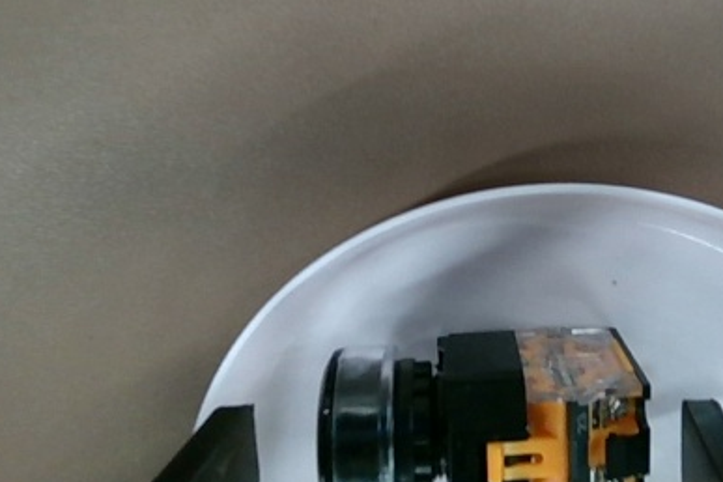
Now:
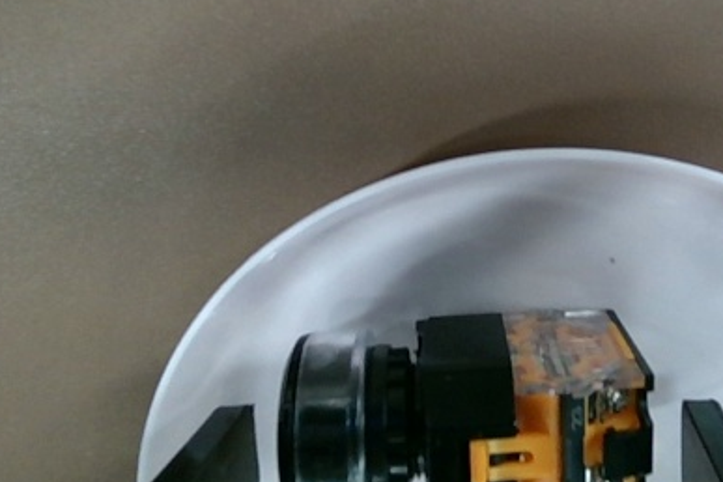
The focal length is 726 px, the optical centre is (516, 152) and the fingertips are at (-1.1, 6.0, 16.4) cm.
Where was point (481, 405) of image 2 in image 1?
[497, 412]
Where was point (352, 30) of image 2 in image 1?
[381, 77]
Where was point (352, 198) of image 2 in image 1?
[380, 228]
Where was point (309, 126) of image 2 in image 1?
[342, 162]
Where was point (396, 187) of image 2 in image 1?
[420, 218]
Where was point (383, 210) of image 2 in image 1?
[408, 237]
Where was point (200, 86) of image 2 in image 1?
[245, 126]
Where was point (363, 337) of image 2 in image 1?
[391, 351]
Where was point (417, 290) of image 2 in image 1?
[439, 309]
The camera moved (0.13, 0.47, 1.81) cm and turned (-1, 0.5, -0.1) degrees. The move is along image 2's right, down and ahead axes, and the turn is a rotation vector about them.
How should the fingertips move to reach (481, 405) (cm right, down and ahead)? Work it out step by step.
Match in image 1: (497, 412)
Lens distortion: small
Corrected for the turn = (497, 412) rotated by (1, -0.5, 0.1) degrees = (490, 398)
Shift in x = 490 - 481 = 9 px, too small to triangulate
Depth: about 13.2 cm
Right of the camera = (x - centre x) * depth / focal length = (481 - 516) * 13.2 / 726 = -0.6 cm
Down from the camera = (y - centre y) * depth / focal length = (405 - 152) * 13.2 / 726 = 4.6 cm
From the fingertips = (right, down, depth) - fingertips = (-0.6, 4.6, 13.2) - (-1.1, 6.0, 16.4) = (0.5, -1.4, -3.2) cm
Would the fingertips close on that exact spot? maybe
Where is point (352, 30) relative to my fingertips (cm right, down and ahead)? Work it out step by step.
Match in image 1: (381, 77)
Lens distortion: small
Corrected for the turn = (381, 77) rotated by (1, -0.5, 0.1) degrees = (374, 64)
Shift in y = 64 - 30 = 34 px
Pixels from centre = 64 - 152 = -88 px
Depth = (focal length * move down - pixels from centre * move ahead) / shift = (726 * 0.47 - (-88) * 1.81) / 34 = (341.22 - (-159.28)) / 34 = 500.5 / 34 = 14.7 cm
Right of the camera = (x - centre x) * depth / focal length = (352 - 516) * 14.7 / 726 = -3.3 cm
Down from the camera = (y - centre y) * depth / focal length = (30 - 152) * 14.7 / 726 = -2.5 cm
From the fingertips = (right, down, depth) - fingertips = (-3.3, -2.5, 14.7) - (-1.1, 6.0, 16.4) = (-2.2, -8.5, -1.7) cm
Would the fingertips close on that exact spot? no
